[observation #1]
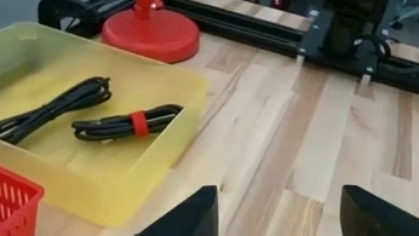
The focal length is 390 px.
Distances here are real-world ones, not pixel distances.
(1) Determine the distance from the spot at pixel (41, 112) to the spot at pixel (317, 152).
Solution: 12.2 inches.
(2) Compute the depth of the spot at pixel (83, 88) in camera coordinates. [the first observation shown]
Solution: 18.3 inches.
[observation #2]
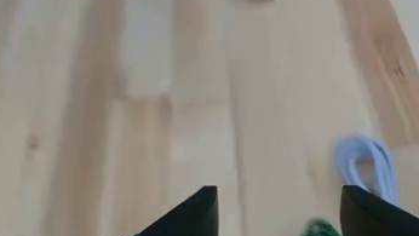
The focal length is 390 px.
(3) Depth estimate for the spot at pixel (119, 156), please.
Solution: 10.7 inches.
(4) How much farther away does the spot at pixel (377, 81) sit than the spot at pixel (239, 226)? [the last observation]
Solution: 1.5 inches.
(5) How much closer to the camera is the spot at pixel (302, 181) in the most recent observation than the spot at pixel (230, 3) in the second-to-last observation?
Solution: 21.4 inches.
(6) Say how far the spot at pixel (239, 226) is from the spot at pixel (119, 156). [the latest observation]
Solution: 3.8 inches.
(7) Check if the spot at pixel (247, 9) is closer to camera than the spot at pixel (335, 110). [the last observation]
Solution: No.
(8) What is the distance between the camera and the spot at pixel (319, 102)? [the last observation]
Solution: 10.4 inches.
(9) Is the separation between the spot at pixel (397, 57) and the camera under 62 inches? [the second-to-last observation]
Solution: Yes.
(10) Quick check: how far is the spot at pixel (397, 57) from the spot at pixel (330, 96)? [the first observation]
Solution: 7.0 inches.
